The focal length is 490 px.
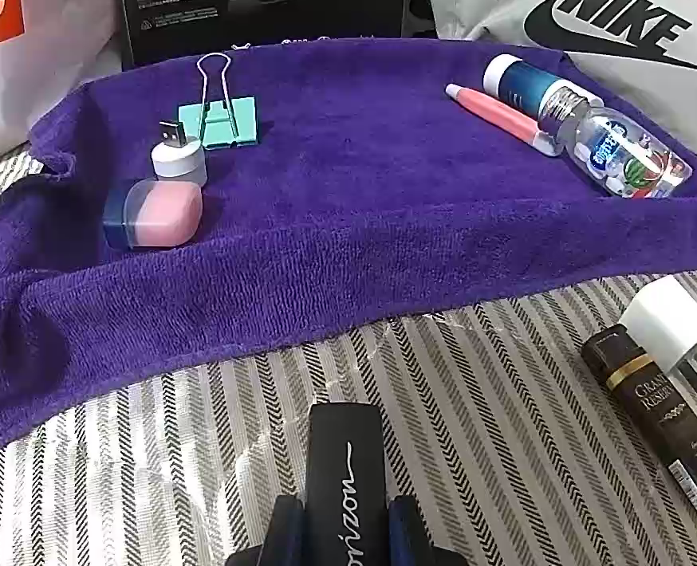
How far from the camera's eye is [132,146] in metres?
0.252

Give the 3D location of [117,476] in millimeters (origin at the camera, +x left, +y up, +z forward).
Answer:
(68, -54, 124)

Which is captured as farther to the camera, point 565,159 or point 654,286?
point 565,159

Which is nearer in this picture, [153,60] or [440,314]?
[440,314]

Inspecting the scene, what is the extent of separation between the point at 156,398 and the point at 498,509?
4.29 inches

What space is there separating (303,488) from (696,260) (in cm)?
20.9

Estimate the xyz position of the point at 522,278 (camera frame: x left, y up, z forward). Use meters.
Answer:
(-0.064, 0.003, 0.174)

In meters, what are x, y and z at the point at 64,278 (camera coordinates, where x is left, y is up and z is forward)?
(0.083, 0.005, 0.128)

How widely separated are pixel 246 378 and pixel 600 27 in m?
0.344

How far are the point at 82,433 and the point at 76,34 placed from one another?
27.3 cm

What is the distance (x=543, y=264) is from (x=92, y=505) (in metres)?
0.171

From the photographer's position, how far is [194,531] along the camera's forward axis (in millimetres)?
113

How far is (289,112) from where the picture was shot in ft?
0.915

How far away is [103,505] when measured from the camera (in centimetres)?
11.7

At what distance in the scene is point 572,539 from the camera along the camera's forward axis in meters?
0.112

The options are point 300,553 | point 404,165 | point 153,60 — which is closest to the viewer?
point 300,553

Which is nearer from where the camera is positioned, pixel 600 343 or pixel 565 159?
pixel 600 343

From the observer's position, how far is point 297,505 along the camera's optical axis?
0.108 meters

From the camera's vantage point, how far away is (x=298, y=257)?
0.467 feet

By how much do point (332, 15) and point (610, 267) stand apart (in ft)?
0.919

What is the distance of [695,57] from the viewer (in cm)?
26.4

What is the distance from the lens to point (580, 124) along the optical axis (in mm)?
229

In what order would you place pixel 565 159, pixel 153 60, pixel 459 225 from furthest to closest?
pixel 153 60 → pixel 565 159 → pixel 459 225
